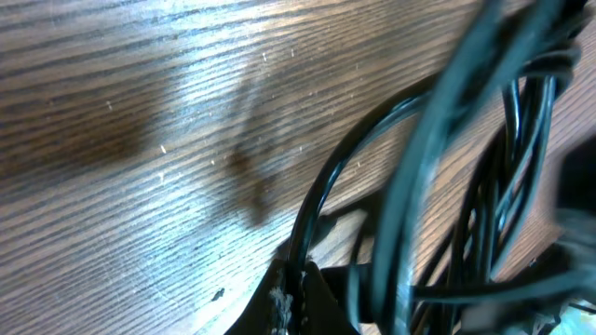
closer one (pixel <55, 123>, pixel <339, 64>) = pixel <55, 123>
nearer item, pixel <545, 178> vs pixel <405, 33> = pixel <405, 33>
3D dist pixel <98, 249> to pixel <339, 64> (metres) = 0.126
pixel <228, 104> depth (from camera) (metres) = 0.121
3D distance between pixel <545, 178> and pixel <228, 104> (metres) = 0.318
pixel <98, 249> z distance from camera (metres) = 0.113
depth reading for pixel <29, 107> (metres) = 0.091
